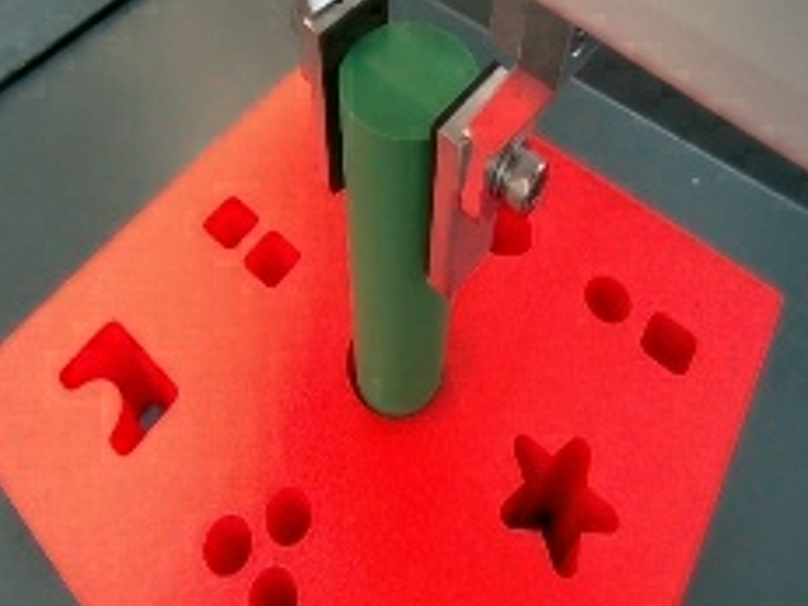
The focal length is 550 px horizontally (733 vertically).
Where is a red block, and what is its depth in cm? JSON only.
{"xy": [281, 565], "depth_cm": 16.8}
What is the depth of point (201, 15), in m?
0.380
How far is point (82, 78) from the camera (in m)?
0.350
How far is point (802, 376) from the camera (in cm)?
25.5
